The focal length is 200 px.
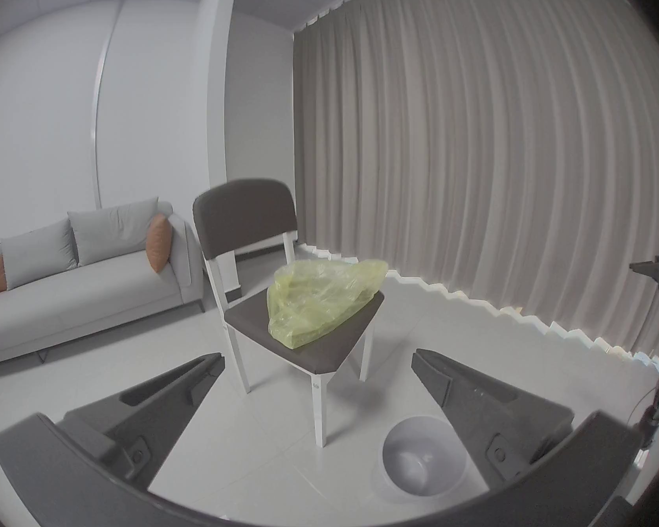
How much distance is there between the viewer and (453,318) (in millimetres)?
1198

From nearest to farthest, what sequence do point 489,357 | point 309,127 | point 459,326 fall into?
point 489,357 → point 459,326 → point 309,127

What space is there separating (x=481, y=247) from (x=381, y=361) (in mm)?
1030

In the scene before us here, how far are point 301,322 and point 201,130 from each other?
50.54 inches

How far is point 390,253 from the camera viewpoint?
1.78 metres

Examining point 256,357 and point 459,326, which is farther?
point 459,326

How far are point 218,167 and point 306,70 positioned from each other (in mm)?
1792

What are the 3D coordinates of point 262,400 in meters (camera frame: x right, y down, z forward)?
(-0.258, 0.551, 0.698)

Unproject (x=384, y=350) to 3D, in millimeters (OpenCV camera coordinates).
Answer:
(282, 439, 980)

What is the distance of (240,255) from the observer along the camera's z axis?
2.07 m

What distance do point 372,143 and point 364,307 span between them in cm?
156.9

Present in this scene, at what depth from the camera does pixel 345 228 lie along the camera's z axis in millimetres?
2011

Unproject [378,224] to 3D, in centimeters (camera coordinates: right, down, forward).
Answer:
(44.3, -34.4, 179.1)

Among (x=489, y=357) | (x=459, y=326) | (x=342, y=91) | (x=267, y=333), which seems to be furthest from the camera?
(x=342, y=91)

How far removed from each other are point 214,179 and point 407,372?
4.842 ft

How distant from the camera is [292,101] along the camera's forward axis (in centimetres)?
197.5

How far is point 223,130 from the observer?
1001mm

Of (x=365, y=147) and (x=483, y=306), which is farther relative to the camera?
(x=365, y=147)

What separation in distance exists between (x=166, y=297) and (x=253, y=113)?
1.92 m

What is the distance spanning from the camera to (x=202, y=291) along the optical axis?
1158 mm

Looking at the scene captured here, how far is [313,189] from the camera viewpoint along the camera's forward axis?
7.136ft

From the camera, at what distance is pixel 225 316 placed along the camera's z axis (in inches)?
21.29

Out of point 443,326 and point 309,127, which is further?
point 309,127
